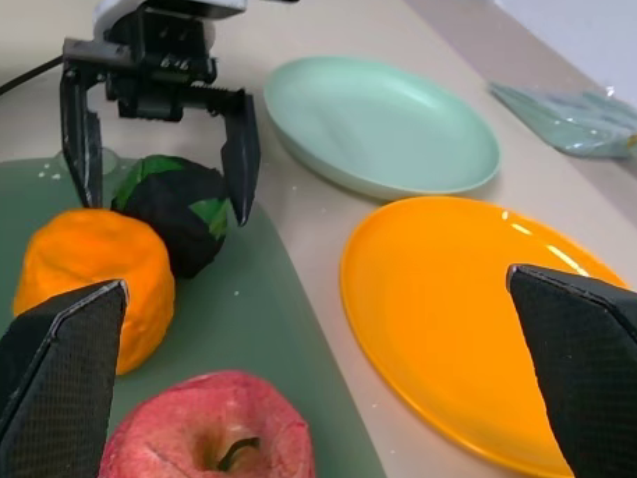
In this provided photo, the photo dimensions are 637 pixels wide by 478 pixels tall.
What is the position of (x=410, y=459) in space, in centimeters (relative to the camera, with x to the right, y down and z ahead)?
(4.2, 10.1, 25.4)

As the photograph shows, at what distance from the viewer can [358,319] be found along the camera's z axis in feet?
0.987

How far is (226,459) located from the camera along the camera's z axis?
16.4 centimetres

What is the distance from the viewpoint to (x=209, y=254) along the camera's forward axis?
0.876 ft

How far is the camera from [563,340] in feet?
0.284

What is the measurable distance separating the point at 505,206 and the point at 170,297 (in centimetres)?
29.6

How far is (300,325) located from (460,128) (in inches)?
10.92

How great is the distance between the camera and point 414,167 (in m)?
0.439

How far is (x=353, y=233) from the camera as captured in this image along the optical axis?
0.343m

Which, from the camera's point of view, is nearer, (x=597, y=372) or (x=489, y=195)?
(x=597, y=372)

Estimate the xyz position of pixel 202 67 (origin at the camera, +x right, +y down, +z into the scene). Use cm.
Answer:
(-5.8, -8.5, 27.4)

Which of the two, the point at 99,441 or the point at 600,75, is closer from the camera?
the point at 99,441

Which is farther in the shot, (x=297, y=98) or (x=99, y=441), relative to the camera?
(x=297, y=98)

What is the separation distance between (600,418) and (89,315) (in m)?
0.074

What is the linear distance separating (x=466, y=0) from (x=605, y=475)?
867 millimetres

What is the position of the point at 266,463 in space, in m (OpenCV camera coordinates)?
(-0.015, 0.067, 0.162)

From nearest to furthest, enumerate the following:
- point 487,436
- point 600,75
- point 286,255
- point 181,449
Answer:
1. point 181,449
2. point 487,436
3. point 286,255
4. point 600,75

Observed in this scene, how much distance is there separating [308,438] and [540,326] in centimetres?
10.4

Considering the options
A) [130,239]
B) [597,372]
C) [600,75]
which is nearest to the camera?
[597,372]

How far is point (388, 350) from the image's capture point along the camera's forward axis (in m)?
0.294

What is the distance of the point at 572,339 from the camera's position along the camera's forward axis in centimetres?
8.4

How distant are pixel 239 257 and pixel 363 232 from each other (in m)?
0.083

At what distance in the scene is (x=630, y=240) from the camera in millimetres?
455
